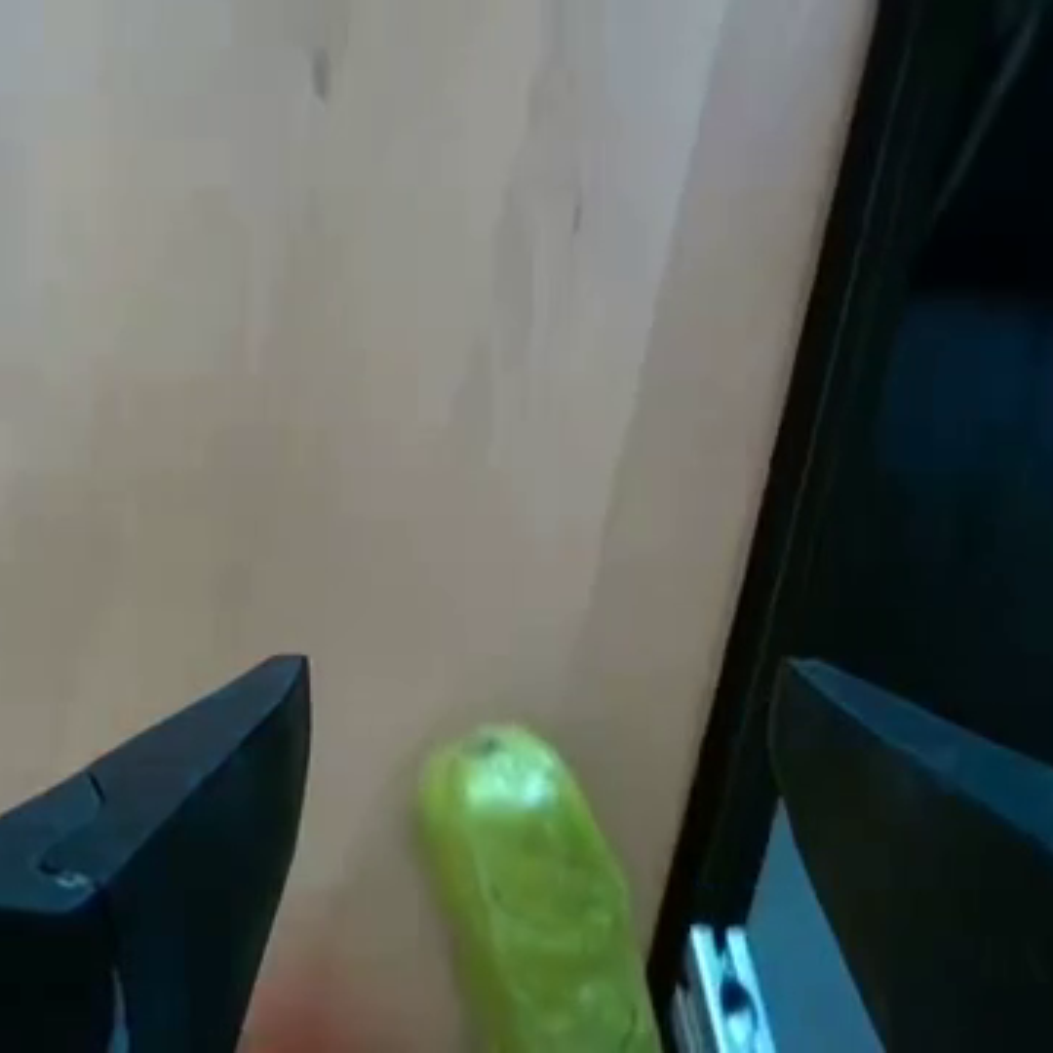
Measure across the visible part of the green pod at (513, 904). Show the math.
True span ≈ 4.3 cm
Opposite edges: (450, 922), (620, 876)
Apparent span = sqrt((620 - 450)^2 + (922 - 876)^2) = 176 px
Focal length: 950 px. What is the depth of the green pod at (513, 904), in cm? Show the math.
Depth = focal length * true span / apparent span = 950 * 4.3 / 176 = 23.2 cm
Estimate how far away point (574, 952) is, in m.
0.224
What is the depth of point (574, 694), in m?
0.263
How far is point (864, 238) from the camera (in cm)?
26.8
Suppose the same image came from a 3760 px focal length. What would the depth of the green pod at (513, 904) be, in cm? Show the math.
Depth = focal length * true span / apparent span = 3760 * 4.3 / 176 = 91.9 cm
